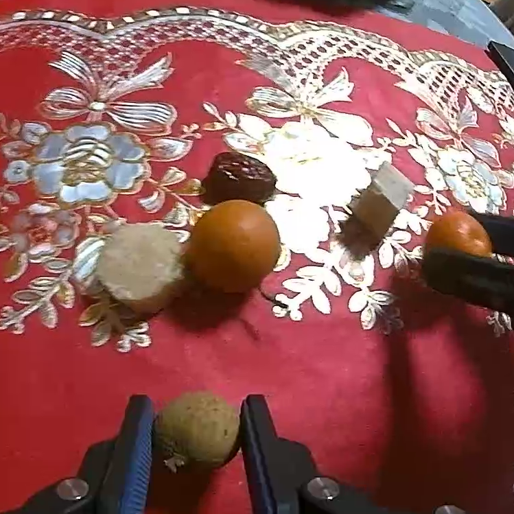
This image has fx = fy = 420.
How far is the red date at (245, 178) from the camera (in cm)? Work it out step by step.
Physical span ≈ 3.1 cm
Opposite edges: (203, 178), (276, 178)
Apparent span = 276 - 203 = 73 px
Distance = focal length · physical span / apparent span = 420 · 3.1 / 73 = 17.8 cm
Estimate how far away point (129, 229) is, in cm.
15.1
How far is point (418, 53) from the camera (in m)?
0.25
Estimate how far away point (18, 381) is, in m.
0.14
